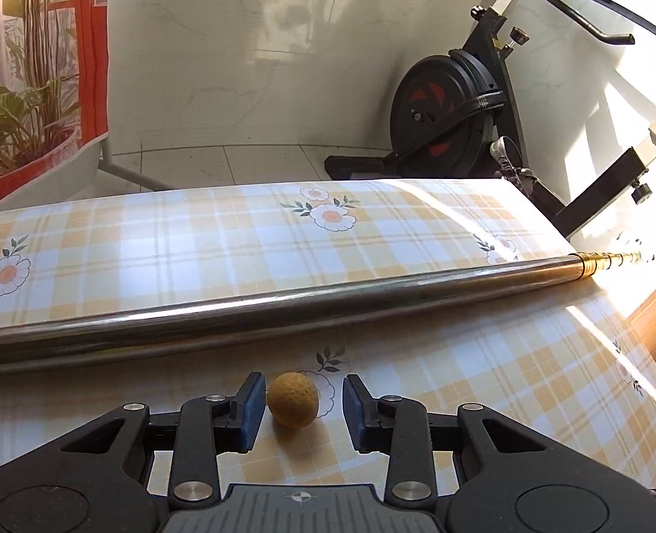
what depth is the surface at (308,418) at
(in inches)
about 6.9 inches

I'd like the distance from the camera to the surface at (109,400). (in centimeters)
about 16.2 centimeters

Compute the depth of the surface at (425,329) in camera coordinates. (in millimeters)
about 251 millimeters

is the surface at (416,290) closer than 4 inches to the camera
no

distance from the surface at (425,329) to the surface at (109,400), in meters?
about 0.206 meters

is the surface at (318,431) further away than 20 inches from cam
no

